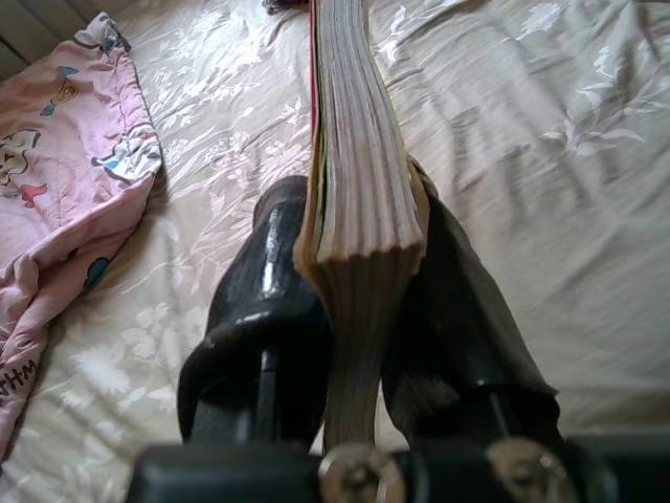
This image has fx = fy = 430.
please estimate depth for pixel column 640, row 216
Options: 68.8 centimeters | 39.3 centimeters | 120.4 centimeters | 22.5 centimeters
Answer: 39.3 centimeters
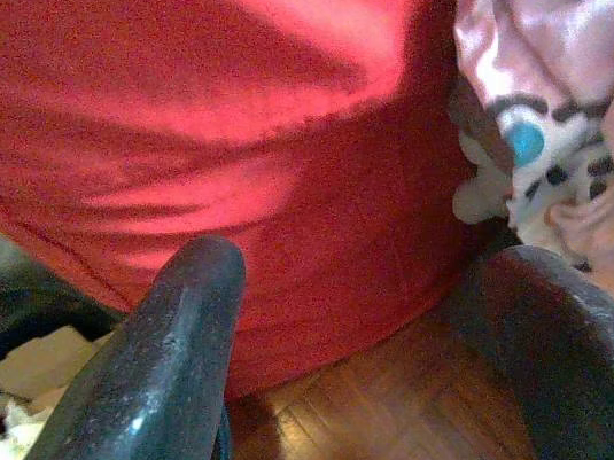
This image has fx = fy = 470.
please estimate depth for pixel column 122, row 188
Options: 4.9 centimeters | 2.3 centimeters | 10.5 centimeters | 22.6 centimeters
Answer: 22.6 centimeters
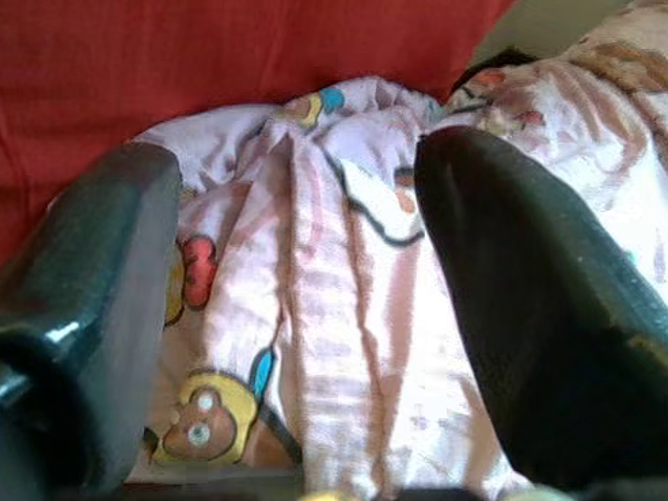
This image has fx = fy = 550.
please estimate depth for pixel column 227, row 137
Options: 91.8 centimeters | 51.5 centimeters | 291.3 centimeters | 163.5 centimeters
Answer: 51.5 centimeters
